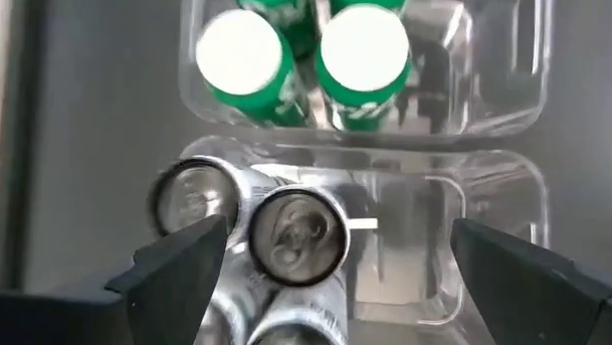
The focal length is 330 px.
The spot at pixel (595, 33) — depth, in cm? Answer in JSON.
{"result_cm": 31.8}
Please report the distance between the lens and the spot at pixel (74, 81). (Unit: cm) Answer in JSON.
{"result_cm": 36.9}
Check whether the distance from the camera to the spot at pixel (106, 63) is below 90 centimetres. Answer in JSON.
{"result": true}
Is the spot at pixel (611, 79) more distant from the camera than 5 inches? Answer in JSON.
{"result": true}
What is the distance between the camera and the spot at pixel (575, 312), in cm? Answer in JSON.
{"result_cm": 6.1}
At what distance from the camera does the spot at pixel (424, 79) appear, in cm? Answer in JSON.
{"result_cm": 33.0}
